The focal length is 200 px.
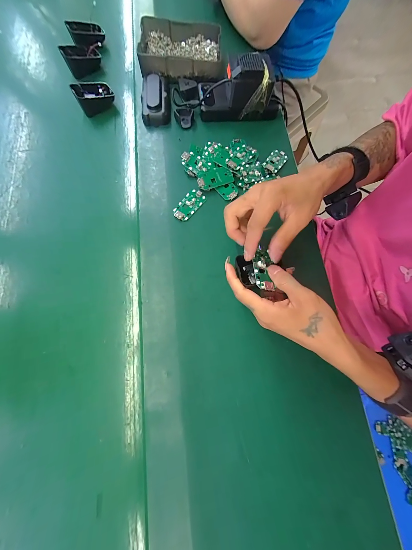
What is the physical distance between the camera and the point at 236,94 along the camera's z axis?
1.123 ft

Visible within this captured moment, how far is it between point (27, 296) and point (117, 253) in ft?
0.647

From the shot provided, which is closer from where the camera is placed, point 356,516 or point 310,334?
point 310,334

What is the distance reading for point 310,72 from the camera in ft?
1.790

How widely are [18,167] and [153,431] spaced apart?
1.598ft

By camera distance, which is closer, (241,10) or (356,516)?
(356,516)

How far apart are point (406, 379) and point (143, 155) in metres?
0.497

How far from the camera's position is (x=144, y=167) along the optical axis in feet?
1.176

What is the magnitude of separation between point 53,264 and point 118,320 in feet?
0.624

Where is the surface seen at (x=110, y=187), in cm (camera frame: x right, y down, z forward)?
(-19.6, -18.2, 41.7)

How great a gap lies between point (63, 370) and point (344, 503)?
509 mm

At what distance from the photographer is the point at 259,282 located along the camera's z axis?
9.65 inches

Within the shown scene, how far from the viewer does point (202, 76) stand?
1.271 feet

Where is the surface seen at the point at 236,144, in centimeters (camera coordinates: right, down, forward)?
(5.8, -24.6, 37.1)

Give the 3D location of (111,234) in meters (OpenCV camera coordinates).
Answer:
(-0.216, -0.095, 0.470)

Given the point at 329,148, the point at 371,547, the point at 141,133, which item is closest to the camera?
the point at 371,547

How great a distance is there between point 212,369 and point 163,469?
12.6 cm

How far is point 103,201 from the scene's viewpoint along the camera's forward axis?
1.407ft

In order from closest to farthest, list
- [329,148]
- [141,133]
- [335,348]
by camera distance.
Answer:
1. [335,348]
2. [141,133]
3. [329,148]

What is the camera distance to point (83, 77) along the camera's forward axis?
0.414 metres

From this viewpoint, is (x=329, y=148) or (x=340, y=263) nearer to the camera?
(x=340, y=263)

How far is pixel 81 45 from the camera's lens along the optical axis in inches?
15.88

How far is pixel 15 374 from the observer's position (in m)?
0.402
